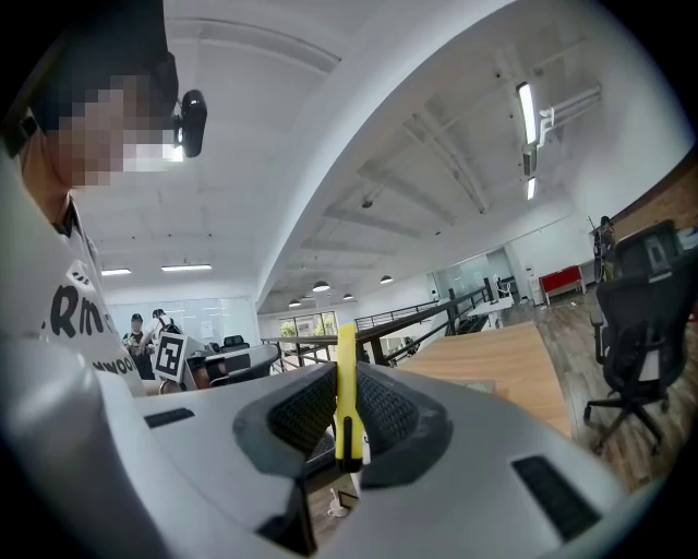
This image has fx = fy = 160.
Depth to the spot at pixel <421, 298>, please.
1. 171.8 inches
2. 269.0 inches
2
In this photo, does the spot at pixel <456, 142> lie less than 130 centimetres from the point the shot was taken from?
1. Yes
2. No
2
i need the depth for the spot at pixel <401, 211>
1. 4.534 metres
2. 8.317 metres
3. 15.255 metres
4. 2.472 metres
1
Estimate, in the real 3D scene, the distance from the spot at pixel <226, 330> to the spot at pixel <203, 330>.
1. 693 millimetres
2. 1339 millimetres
1
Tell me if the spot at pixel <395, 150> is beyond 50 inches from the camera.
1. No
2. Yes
2
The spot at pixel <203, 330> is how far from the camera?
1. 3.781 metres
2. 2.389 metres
1
